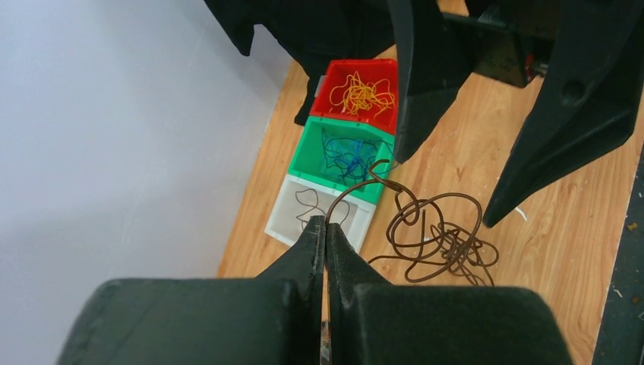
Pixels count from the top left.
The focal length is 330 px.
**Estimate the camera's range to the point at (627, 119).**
Roughly 14.5 cm

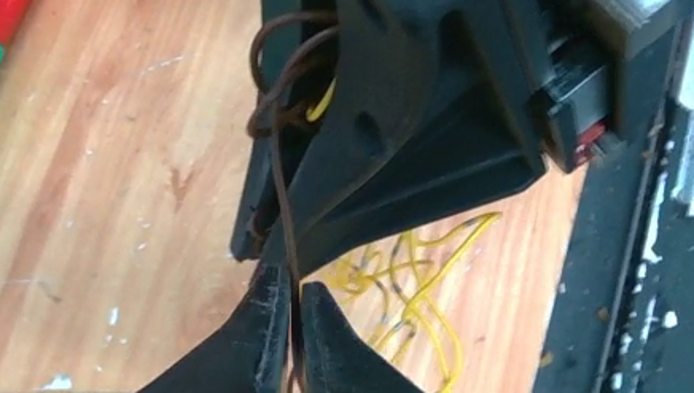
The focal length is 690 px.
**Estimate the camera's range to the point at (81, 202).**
Roughly 35.2 cm

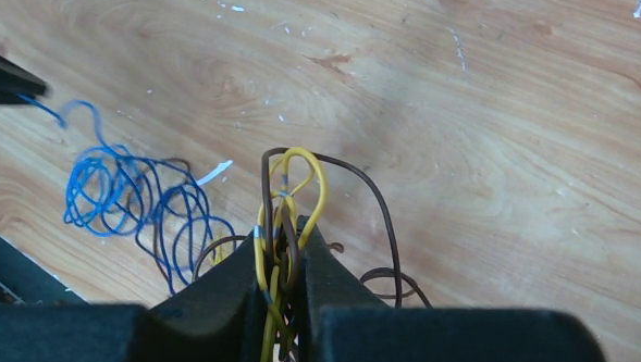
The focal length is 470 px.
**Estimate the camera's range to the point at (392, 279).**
Roughly 24.8 cm

